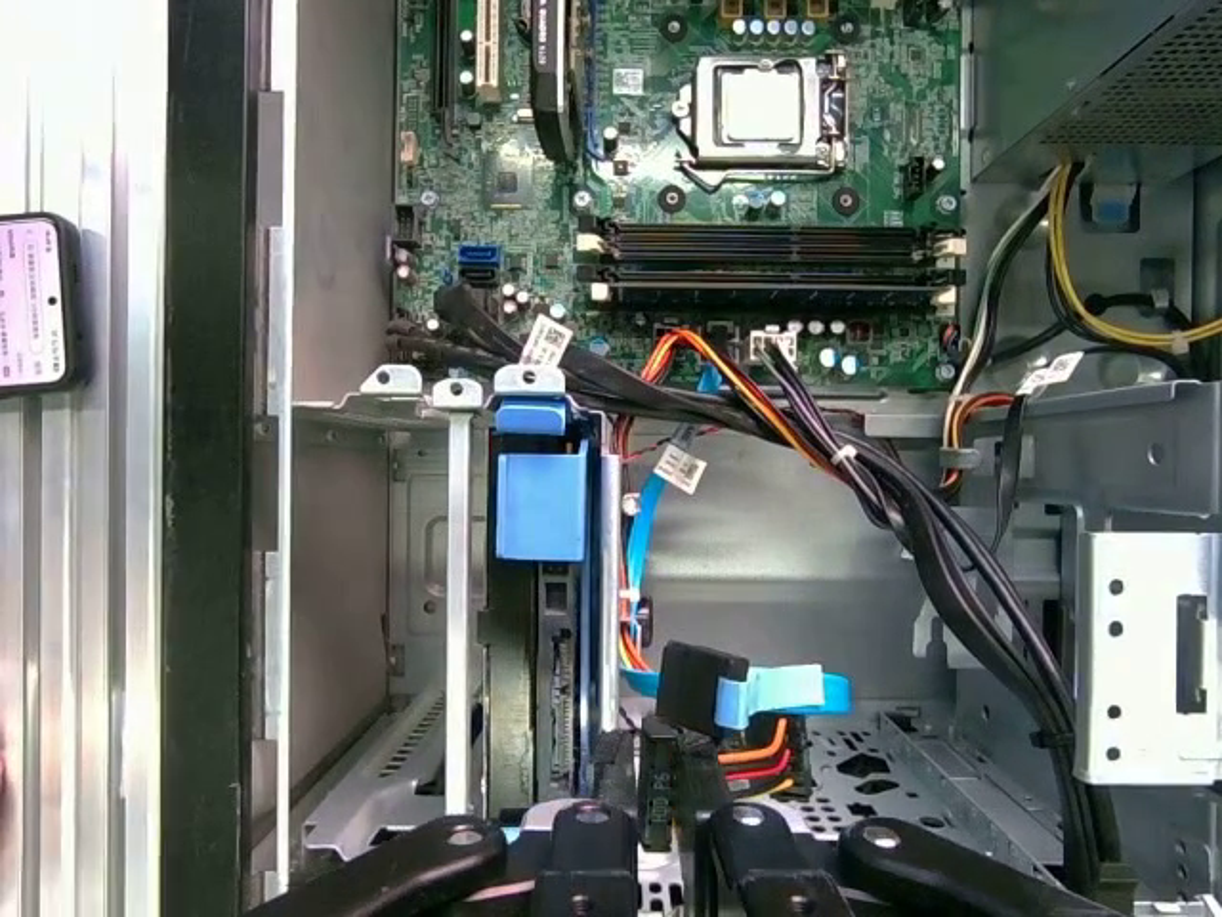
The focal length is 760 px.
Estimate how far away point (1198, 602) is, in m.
0.179
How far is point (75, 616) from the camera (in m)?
0.348
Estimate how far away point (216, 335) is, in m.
0.169
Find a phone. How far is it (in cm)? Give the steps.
Position in the image: (41, 243)
Opposite edges: (42, 213), (42, 392)
Span in pixels = 392 - 213 = 179 px
Physical span ≈ 8.0 cm
Distance = focal length × physical span / span in pixels = 760 × 8.0 / 179 = 34.0 cm
